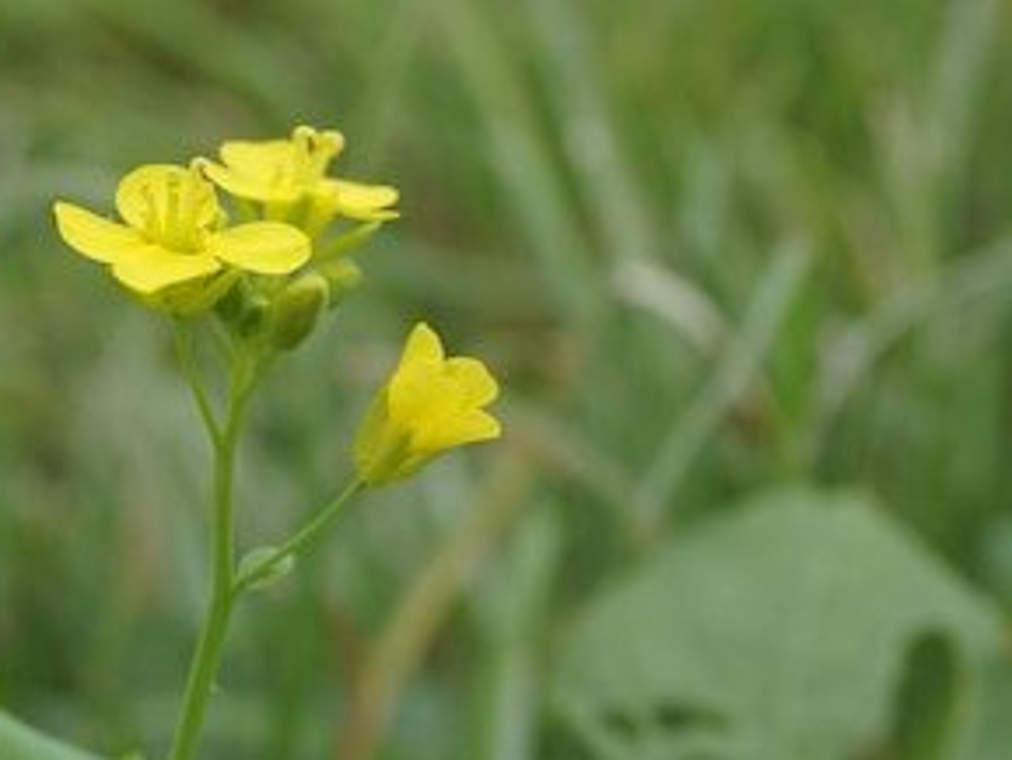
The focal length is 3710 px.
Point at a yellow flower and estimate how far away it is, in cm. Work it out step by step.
Location: (176, 239)
Endpoints: (54, 218), (309, 257)
Apparent size = √((309 - 54)² + (257 - 218)²) = 258 px
True size ≈ 1.4 cm
Distance from the camera = focal length × true size / apparent size = 3710 × 1.4 / 258 = 20.1 cm
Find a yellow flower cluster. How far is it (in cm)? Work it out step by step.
Location: (281, 278)
Endpoints: (134, 169), (495, 436)
Apparent size = √((495 - 134)² + (436 - 169)²) = 449 px
True size ≈ 2.5 cm
Distance from the camera = focal length × true size / apparent size = 3710 × 2.5 / 449 = 20.7 cm
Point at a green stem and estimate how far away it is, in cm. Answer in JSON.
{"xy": [295, 541], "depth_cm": 19.7}
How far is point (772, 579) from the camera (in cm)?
31.5
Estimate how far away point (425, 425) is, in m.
0.203
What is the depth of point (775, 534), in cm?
32.1
